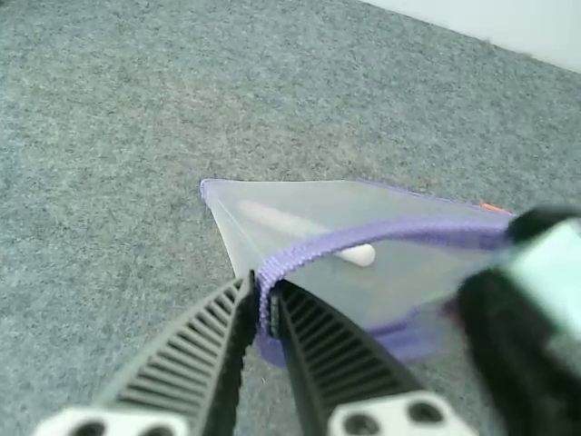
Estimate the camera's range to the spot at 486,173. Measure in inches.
15.0in
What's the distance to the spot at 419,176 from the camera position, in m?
0.364m
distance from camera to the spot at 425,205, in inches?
13.5in
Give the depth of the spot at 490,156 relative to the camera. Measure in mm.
391mm
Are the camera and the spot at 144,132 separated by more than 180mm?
Yep
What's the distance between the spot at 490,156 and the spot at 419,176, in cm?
8.3cm
